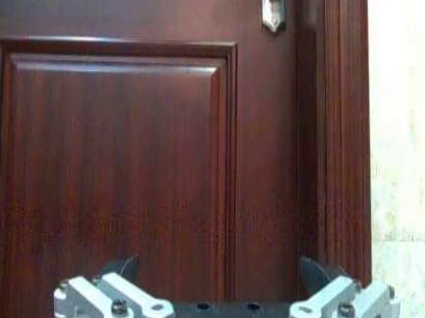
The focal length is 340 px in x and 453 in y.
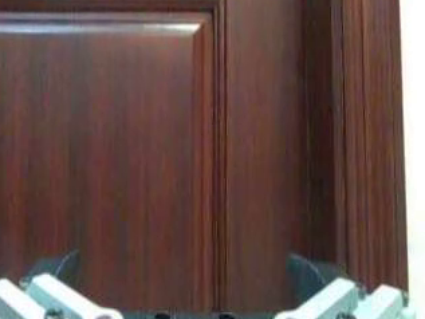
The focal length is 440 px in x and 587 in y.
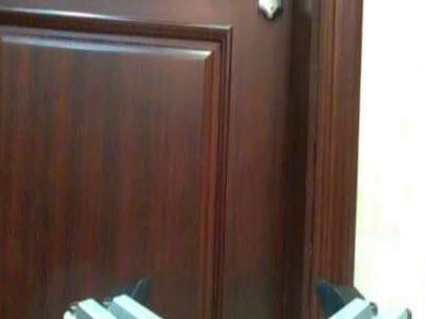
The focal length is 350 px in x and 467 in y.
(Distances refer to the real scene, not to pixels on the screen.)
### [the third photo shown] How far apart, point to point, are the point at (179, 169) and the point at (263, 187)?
Around 15.7 cm

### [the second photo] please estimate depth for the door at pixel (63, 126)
Around 60.4 cm

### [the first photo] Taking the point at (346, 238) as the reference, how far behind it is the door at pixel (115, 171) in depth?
Around 9.8 cm

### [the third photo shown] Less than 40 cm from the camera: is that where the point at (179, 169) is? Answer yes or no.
No

